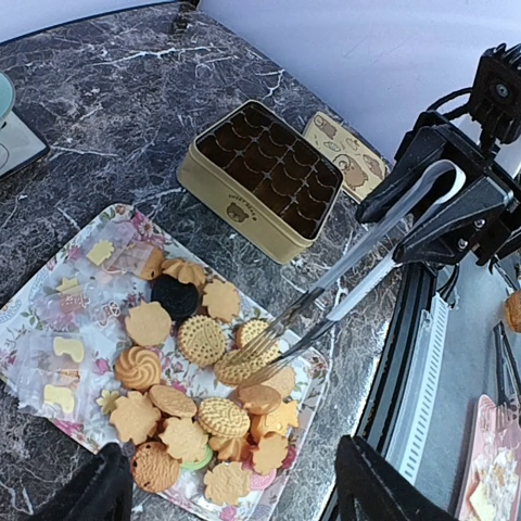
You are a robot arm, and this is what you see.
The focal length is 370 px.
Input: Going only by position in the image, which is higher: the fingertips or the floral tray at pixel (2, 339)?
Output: In the image, the floral tray at pixel (2, 339) appears higher than the fingertips.
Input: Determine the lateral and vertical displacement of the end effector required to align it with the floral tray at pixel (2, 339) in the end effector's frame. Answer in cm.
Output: Move the gripper 18.8 cm left and 7.8 cm down.
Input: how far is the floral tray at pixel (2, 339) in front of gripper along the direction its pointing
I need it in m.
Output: 0.153 m forward.
